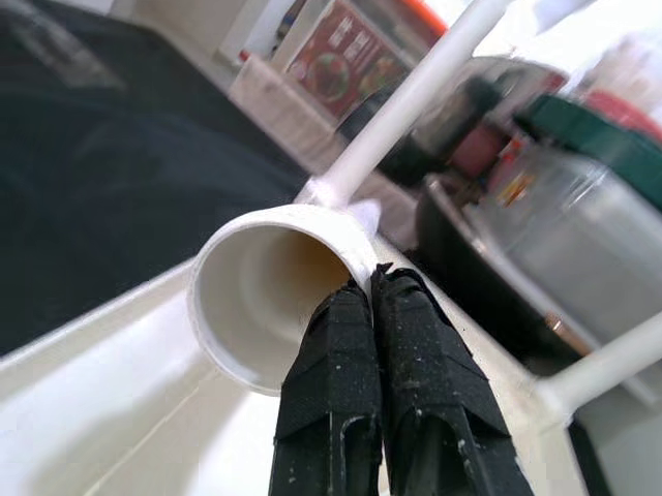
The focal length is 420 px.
Q: Quick one: depth of the spot at pixel [122, 377]?
A: approximately 18.7cm
Q: Of the spot at pixel [590, 110] and the spot at pixel [220, 193], is the latter farther from the camera?
A: no
Q: Distance from the spot at pixel [455, 31] to the spot at pixel [220, 193]?
A: approximately 24.2cm
Q: Distance from camera: which is greater, the spot at pixel [608, 174] or the spot at pixel [159, 164]?
A: the spot at pixel [608, 174]
Q: What distance separates the spot at pixel [161, 406] from the camera?
A: approximately 19.0cm
Q: Quick sanity check: the spot at pixel [455, 31] more than 20cm out from the camera?
A: yes
